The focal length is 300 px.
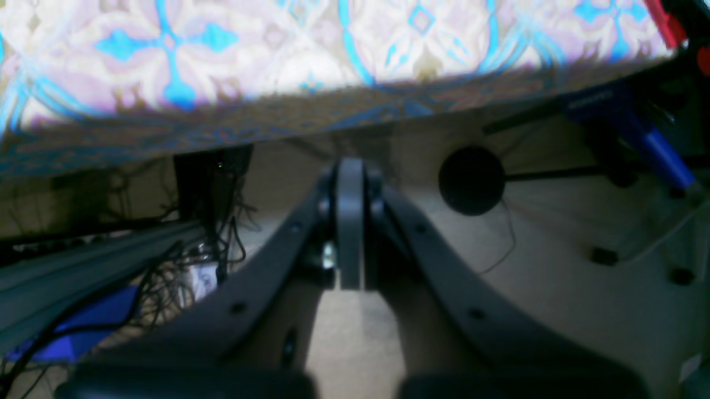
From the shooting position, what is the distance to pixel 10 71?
0.422ft

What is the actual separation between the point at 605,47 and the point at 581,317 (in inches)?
46.68

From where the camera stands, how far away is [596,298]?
3.436 feet

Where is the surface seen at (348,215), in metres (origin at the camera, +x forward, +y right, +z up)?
(0.089, -0.002, -0.004)

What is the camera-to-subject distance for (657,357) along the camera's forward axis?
110.3 cm

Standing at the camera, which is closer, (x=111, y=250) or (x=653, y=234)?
(x=111, y=250)

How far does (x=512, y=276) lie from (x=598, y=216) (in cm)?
37.6

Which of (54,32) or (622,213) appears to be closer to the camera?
(54,32)

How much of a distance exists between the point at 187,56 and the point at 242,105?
0.031 m

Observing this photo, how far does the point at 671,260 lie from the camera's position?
109.4 centimetres

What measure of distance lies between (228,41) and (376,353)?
927mm

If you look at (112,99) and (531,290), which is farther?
(531,290)

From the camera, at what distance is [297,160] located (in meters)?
0.848

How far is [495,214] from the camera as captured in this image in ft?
3.178

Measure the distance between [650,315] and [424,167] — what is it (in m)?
1.025

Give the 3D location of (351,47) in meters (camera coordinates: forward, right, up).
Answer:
(0.150, -0.001, 0.076)

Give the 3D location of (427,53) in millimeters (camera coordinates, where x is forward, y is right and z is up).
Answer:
(156, 38, 76)

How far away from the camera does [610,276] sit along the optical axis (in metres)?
1.053

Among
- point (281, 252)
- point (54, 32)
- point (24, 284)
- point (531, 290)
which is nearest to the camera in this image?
point (281, 252)

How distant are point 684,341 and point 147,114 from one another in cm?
175.7

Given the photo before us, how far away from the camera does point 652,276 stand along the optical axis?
3.550 feet

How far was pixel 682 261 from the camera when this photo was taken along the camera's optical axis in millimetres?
1102

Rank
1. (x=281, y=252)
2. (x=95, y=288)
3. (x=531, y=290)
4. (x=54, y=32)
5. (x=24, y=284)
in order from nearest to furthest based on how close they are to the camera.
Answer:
1. (x=281, y=252)
2. (x=54, y=32)
3. (x=24, y=284)
4. (x=95, y=288)
5. (x=531, y=290)
